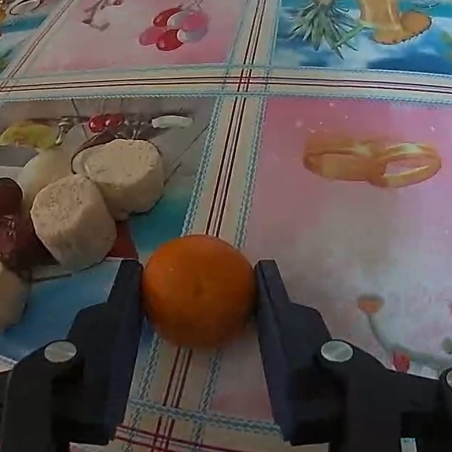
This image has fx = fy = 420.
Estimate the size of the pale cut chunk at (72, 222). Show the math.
Actual size ≈ 3.0 cm
Endpoints: (54, 182), (92, 264)
Size in the image = √((92 - 54)² + (264 - 182)²) = 90 px
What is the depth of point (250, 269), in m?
0.11
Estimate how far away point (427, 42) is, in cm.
17.9
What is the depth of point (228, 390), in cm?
10.5
